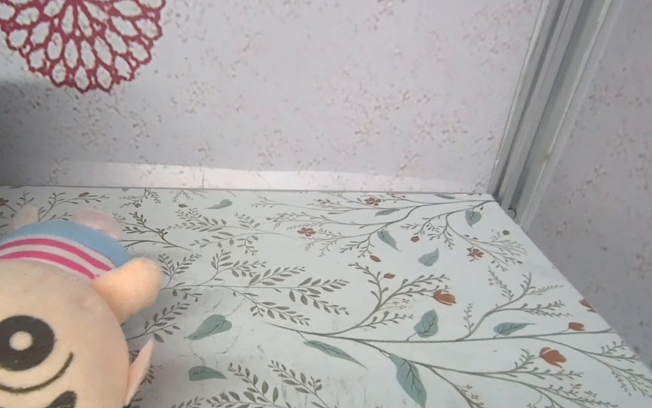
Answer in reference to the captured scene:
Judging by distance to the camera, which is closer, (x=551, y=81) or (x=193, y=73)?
(x=193, y=73)

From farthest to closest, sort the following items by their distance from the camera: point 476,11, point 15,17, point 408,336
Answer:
point 476,11
point 15,17
point 408,336

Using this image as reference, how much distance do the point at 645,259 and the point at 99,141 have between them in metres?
0.518

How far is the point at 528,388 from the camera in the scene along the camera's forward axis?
0.920 feet

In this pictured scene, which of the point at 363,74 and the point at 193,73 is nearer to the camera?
the point at 193,73

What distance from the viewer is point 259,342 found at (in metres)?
0.282

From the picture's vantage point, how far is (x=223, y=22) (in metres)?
0.457

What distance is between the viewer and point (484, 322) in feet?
1.082

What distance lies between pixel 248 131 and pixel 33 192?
0.233 m

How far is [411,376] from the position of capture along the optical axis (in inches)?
10.89

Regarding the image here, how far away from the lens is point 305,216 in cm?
43.4

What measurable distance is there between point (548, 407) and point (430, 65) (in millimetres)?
340

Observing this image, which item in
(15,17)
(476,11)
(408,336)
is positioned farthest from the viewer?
(476,11)

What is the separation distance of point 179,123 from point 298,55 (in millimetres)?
142

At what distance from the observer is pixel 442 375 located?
28.0 cm

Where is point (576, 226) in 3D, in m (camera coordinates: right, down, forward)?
(0.232, 0.024, 0.477)

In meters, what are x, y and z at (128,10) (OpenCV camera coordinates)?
(-0.195, -0.174, 0.436)

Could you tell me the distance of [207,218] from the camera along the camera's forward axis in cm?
41.1

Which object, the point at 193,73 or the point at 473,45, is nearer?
the point at 193,73

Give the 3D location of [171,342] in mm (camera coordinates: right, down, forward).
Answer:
(-101, 83, 270)

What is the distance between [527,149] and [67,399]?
1.639 feet

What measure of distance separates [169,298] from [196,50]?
258mm

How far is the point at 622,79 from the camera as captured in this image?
448 mm
